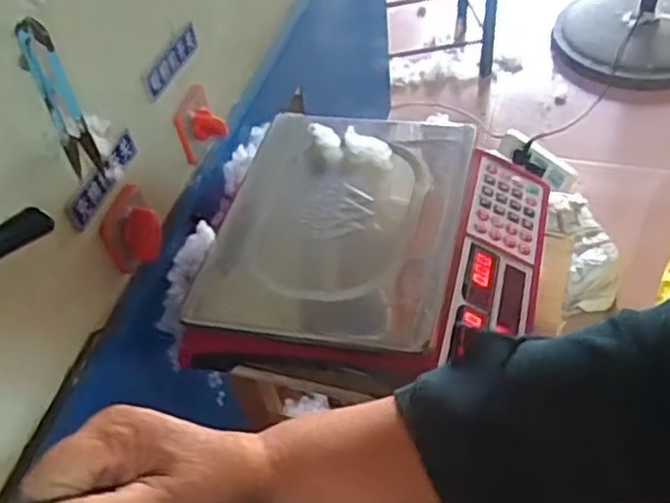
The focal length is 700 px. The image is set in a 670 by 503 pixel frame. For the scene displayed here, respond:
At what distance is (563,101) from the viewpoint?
1648 millimetres

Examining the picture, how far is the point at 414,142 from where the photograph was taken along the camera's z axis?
0.742 metres

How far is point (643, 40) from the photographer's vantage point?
1.684 metres

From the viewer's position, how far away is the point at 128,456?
301 mm

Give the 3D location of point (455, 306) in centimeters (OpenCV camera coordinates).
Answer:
(11.1, 5.1, 64.3)

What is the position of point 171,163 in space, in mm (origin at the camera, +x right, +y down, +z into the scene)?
(-182, -97, 811)

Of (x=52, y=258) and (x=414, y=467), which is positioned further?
(x=52, y=258)

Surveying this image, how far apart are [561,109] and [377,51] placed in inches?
17.99

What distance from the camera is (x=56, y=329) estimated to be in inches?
21.94

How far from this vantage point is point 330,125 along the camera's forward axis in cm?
75.9

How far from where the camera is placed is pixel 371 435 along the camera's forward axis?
334 mm

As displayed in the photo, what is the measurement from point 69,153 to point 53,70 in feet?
0.223

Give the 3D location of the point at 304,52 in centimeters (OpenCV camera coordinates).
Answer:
(-7.0, -46.8, 172.6)

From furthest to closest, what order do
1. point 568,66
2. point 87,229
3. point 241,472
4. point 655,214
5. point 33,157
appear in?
1. point 568,66
2. point 655,214
3. point 87,229
4. point 33,157
5. point 241,472

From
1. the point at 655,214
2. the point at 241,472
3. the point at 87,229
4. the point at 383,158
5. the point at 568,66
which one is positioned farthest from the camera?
the point at 568,66

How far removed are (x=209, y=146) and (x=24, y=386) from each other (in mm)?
317

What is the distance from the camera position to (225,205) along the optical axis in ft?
2.447

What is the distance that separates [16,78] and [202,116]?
23.3 cm

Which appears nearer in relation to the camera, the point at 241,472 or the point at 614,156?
the point at 241,472

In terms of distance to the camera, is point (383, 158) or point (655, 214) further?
point (655, 214)

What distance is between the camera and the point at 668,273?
3.704 ft

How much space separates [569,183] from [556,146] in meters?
0.096

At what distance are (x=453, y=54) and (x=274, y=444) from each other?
153.6 centimetres
